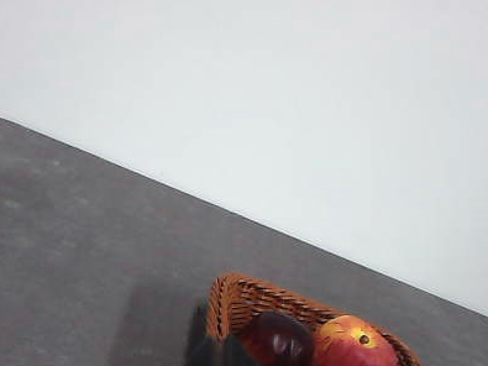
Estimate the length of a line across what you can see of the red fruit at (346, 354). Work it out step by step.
Physical size ≈ 6.4 cm
Edge pixels: (313, 355), (395, 354)
Size in the image = √((395 − 313)² + (355 − 354)²) = 82 px
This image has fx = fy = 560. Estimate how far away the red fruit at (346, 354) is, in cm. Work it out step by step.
Depth = focal length × physical size / size in the image = 560 × 6.4 / 82 = 43.7 cm
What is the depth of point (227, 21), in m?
0.68
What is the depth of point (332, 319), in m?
0.47
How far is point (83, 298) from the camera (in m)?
0.48
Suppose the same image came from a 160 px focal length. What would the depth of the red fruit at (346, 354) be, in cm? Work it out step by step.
Depth = focal length × physical size / size in the image = 160 × 6.4 / 82 = 12.5 cm
